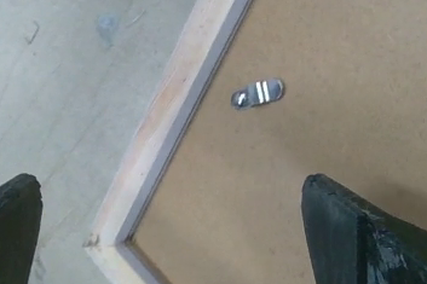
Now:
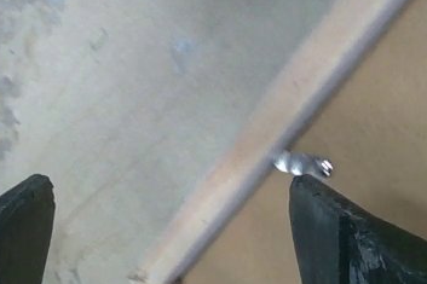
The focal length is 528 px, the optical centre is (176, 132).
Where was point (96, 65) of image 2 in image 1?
[32, 57]
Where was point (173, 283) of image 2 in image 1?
[124, 241]
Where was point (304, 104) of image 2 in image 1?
[211, 42]
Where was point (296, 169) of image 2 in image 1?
[217, 107]
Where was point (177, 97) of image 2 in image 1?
[108, 69]
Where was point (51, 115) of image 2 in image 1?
out of view
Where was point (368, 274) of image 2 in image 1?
on the gripper
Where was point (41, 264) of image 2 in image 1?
on the gripper
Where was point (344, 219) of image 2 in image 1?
on the gripper
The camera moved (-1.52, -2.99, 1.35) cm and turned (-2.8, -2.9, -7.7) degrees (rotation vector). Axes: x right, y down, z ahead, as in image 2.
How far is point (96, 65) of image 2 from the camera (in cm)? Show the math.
Match in image 1: (32, 57)
Lens distortion: small
Without the rotation = (32, 57) rotated by (2.8, 2.9, 7.7) degrees = (72, 15)
Parallax in y = 15 - 65 = -50 px
Pixels from centre = 15 - 132 = -117 px
Depth = (focal length * move down - pixels from centre * move ahead) / parallax = (528 * (-2.99) - (-117) * 1.35) / (-50) = (-1578.72 - (-157.95)) / (-50) = -1420.77 / (-50) = 28.4 cm
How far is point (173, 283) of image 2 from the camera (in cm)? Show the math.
Match in image 1: (124, 241)
Lens distortion: small
Without the rotation = (124, 241) rotated by (2.8, 2.9, 7.7) degrees = (139, 208)
Parallax in y = 208 - 283 = -75 px
Pixels from centre = 208 - 132 = 76 px
Depth = (focal length * move down - pixels from centre * move ahead) / parallax = (528 * (-2.99) - 76 * 1.35) / (-75) = (-1578.72 - 102.6) / (-75) = -1681.32 / (-75) = 22.4 cm
